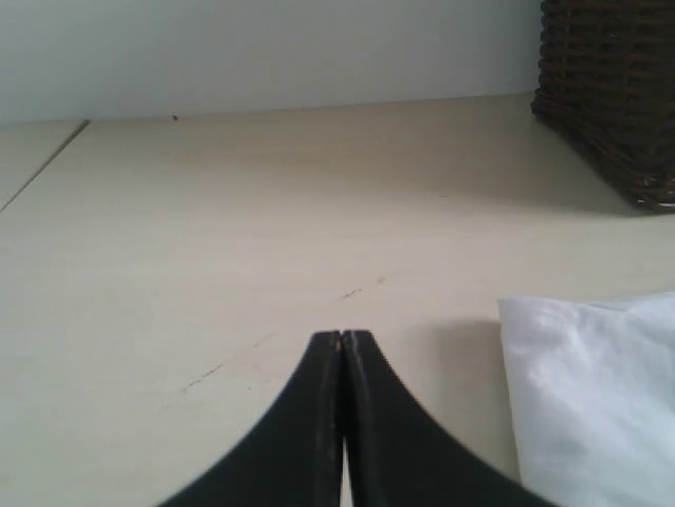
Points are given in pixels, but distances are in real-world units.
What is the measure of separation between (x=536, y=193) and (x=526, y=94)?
22.9cm

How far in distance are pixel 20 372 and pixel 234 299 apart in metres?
0.14

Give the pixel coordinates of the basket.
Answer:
(612, 95)

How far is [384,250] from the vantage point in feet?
1.38

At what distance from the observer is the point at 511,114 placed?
0.60m

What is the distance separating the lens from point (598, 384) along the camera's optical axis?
292 millimetres

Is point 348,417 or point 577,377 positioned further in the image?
point 577,377

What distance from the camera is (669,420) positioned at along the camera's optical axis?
28.0cm

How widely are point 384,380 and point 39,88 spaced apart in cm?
72.7

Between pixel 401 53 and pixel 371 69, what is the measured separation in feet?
0.13

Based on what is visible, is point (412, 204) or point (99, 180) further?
point (99, 180)

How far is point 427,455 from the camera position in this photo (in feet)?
0.23

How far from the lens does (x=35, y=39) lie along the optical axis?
62.3 cm

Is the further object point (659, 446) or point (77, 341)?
point (77, 341)

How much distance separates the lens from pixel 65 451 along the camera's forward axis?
302 millimetres

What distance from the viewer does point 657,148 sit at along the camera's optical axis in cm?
40.5

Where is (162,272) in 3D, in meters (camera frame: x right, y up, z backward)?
(-0.141, -0.015, -0.422)

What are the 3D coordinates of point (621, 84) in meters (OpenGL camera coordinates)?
(0.231, 0.138, -0.423)
